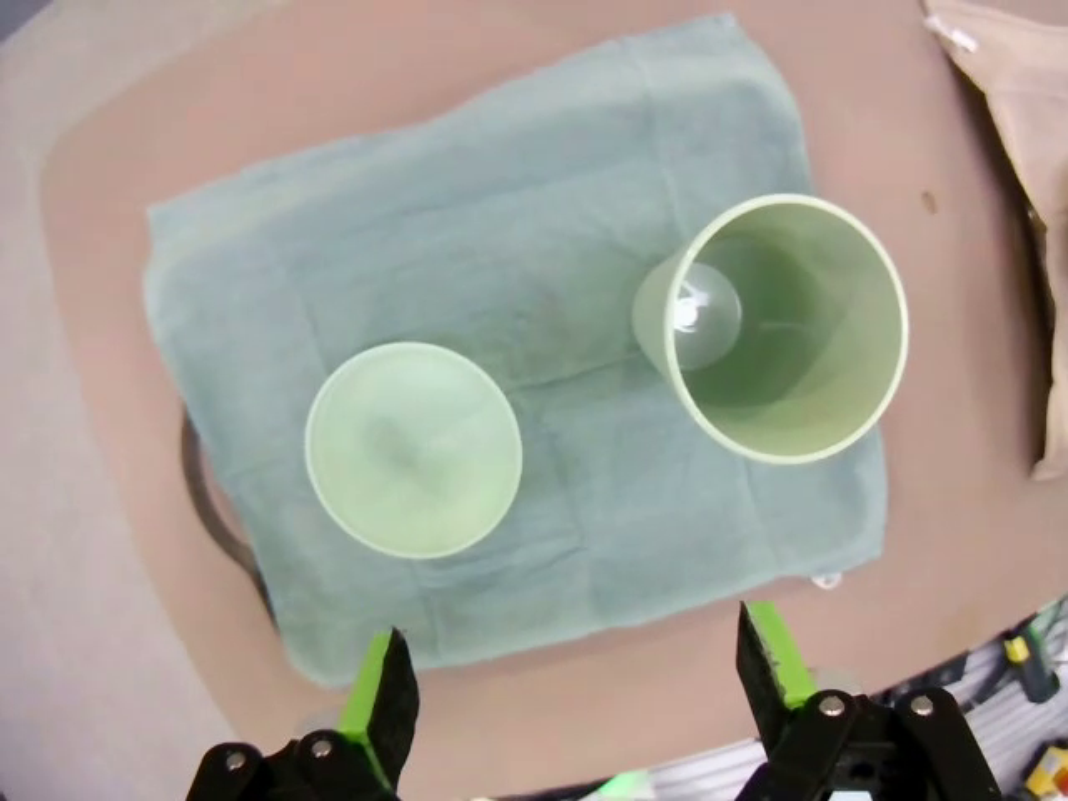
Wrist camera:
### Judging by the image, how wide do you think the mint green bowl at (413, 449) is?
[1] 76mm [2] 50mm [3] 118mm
3

